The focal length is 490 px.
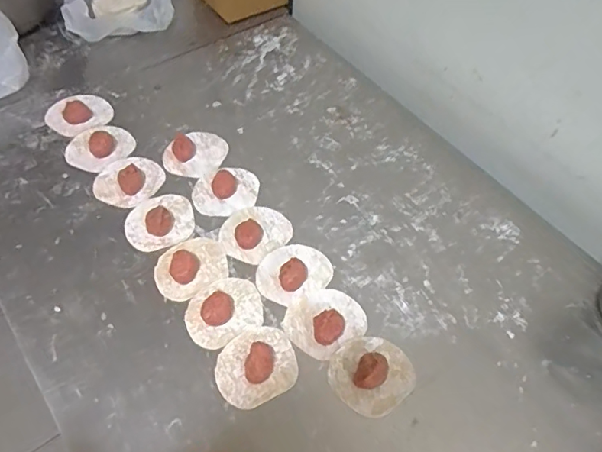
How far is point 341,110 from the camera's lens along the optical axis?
2.447 ft

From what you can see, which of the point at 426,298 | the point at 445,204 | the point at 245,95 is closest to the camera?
the point at 426,298

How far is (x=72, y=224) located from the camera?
0.61 meters

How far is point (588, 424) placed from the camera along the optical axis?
501mm

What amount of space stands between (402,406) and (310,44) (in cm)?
58.5

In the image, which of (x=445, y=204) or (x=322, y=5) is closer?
(x=445, y=204)

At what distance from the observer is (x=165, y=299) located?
0.56m

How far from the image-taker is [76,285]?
1.853 ft

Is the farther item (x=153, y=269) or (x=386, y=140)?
(x=386, y=140)

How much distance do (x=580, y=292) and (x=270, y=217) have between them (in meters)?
0.39

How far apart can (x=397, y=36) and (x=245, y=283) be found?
44.4 centimetres

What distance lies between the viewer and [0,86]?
27.85 inches

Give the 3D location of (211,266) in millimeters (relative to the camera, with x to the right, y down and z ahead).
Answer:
(-107, 49, 586)

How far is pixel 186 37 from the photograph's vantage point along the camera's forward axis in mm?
815

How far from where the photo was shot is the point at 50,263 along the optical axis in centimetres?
58.2

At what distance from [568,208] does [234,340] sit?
0.45 meters

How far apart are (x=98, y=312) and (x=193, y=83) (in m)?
0.39

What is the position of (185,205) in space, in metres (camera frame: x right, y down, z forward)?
(-0.150, -0.027, 0.633)

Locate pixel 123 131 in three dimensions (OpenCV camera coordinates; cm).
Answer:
(-25.4, -13.5, 69.9)

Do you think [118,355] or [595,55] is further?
[595,55]

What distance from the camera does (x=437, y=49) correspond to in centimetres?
71.4

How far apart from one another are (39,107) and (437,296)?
25.38 inches

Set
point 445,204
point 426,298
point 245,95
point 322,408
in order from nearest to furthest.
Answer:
point 322,408 → point 426,298 → point 445,204 → point 245,95
